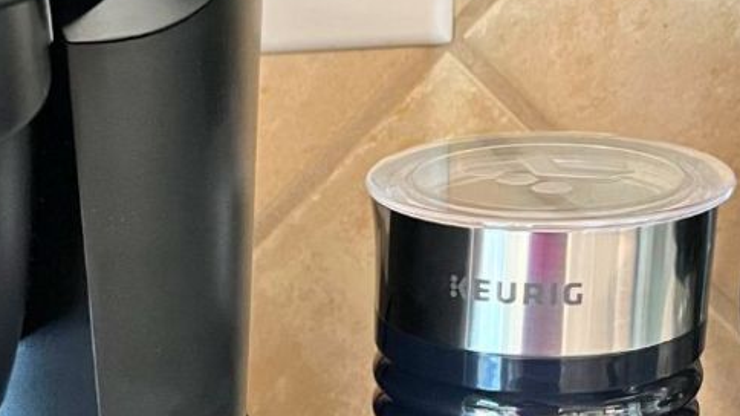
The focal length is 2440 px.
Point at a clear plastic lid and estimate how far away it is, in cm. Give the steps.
Pixel: (548, 182)
Endpoints: (366, 182), (733, 182)
Size in pixels = 733 − 366 = 367 px
True size ≈ 10.0 cm
Depth = focal length × true size ÷ size in pixels = 2440 × 10.0 ÷ 367 = 66.5 cm
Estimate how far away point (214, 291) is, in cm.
58.7
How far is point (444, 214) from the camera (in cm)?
63.4
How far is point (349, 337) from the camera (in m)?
0.824
